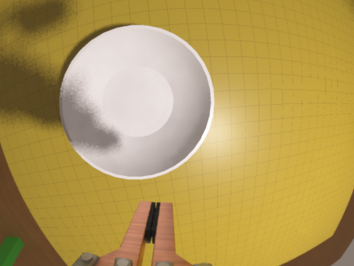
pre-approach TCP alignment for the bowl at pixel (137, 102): 3 centimeters left; 7 centimeters up
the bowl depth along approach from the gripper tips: 8 centimeters
